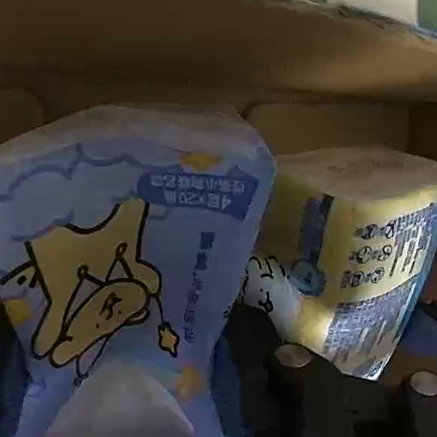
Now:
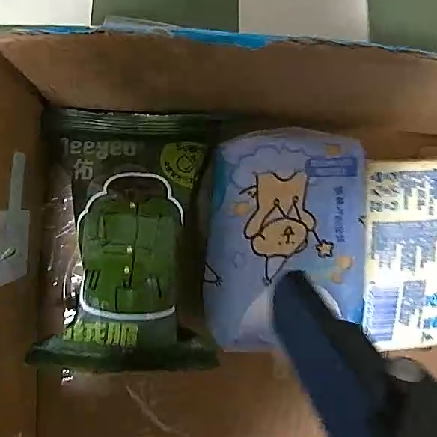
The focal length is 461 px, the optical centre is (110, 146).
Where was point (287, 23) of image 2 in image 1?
out of view
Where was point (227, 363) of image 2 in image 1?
out of view
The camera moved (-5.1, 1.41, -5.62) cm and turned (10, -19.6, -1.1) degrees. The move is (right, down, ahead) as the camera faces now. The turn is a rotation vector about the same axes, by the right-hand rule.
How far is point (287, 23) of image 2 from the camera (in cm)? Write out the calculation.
Same point in image 1: out of view, so can't triangulate
Depth by eye: about 22.4 cm
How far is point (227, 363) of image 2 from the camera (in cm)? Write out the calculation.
Same point in image 1: out of view, so can't triangulate
Depth by eye: about 20.9 cm
